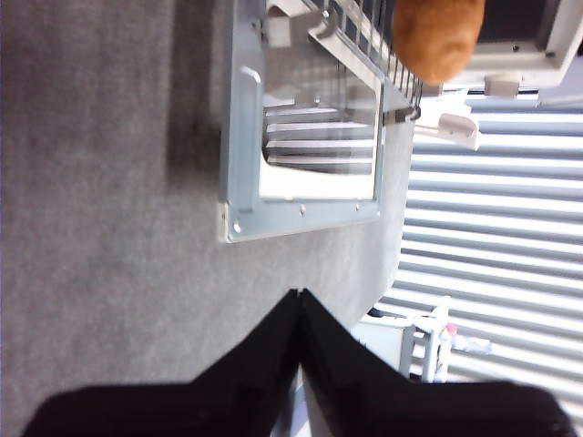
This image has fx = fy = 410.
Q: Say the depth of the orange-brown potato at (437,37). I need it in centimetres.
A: 26 centimetres
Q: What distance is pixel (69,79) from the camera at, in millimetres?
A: 170 millimetres
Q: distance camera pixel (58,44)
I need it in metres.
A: 0.16 metres
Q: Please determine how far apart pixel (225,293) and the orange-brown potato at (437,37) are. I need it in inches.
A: 9 inches
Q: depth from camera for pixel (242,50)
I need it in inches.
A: 8 inches
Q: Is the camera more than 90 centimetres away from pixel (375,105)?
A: No
